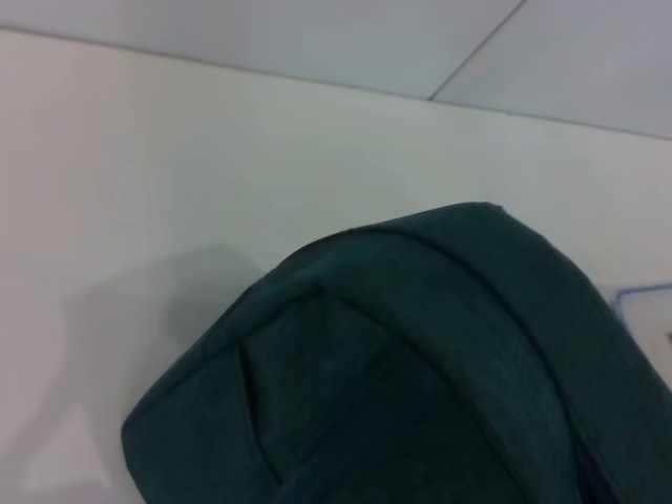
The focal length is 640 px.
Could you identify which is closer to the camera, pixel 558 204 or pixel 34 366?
pixel 34 366

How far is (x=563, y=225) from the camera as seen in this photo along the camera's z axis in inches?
22.56

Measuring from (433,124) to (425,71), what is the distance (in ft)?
0.162

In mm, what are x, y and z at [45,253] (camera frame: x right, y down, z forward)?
(-145, -1, 329)

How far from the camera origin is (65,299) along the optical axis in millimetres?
324

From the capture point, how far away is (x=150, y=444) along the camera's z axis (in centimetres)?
28.4

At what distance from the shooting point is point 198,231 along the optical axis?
0.380 m

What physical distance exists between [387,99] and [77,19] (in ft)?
0.803

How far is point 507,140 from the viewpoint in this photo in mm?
589

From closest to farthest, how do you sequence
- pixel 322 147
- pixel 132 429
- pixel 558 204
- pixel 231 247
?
pixel 132 429
pixel 231 247
pixel 322 147
pixel 558 204

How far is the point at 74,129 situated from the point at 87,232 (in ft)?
0.217

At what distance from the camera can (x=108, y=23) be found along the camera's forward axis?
391 millimetres

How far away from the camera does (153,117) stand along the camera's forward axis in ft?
1.315

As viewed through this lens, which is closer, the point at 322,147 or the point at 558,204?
the point at 322,147

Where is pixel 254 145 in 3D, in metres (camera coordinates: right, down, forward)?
(-0.051, -0.074, 0.432)

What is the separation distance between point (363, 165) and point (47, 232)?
0.756ft

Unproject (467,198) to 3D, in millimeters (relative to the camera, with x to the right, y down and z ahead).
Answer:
(112, -46, 521)

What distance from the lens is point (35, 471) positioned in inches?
11.20

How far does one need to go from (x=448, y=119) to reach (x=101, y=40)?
0.292 metres

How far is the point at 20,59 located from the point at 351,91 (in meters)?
0.238

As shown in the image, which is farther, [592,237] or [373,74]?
[592,237]

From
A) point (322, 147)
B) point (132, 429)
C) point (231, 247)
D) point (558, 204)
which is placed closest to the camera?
point (132, 429)

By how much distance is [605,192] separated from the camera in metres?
0.633
